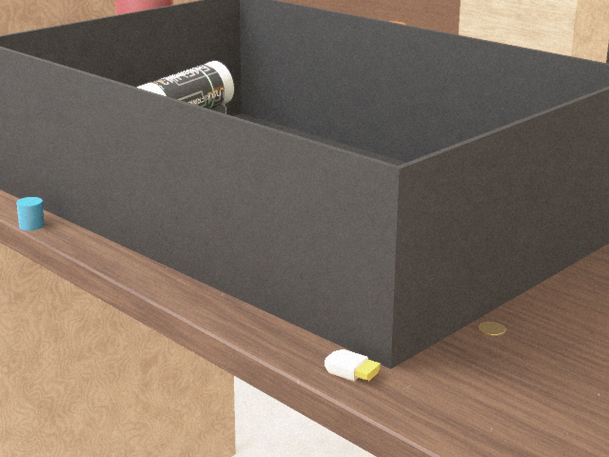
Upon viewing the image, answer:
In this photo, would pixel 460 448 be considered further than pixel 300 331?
No

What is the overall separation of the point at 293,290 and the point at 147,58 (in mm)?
545

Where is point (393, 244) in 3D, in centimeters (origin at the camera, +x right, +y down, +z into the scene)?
(6.8, 1.2, 80.8)

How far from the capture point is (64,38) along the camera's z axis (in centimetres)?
124.3

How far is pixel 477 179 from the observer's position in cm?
86.6

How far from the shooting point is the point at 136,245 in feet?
3.456

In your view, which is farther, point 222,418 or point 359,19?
point 222,418

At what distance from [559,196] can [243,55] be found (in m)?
0.610

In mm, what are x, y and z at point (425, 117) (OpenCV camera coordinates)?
(144, -132, 1261)

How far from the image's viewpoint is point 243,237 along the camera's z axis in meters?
0.933

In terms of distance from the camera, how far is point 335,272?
86.3 centimetres

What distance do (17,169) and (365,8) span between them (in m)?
3.488

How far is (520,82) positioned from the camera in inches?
45.46

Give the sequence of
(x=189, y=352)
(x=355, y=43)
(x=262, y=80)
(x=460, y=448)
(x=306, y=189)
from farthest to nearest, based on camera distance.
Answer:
1. (x=189, y=352)
2. (x=262, y=80)
3. (x=355, y=43)
4. (x=306, y=189)
5. (x=460, y=448)

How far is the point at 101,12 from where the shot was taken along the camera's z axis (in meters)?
1.565

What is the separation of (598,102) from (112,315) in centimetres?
99.8

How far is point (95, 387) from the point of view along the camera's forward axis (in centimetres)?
176.4
